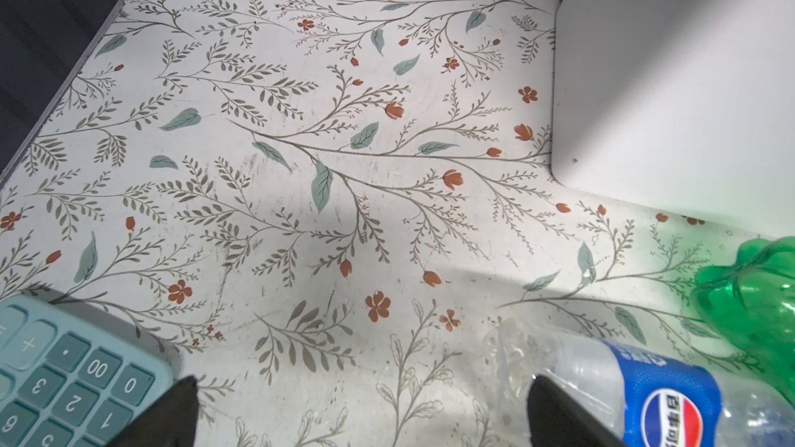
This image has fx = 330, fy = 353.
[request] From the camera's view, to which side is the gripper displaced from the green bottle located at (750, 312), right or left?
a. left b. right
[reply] a
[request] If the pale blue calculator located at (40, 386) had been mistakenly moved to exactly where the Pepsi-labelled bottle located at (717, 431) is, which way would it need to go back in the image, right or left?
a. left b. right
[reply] a
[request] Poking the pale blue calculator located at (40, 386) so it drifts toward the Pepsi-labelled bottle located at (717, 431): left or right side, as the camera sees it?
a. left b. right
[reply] a
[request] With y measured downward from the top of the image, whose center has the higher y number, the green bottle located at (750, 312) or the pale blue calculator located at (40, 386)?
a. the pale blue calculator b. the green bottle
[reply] a
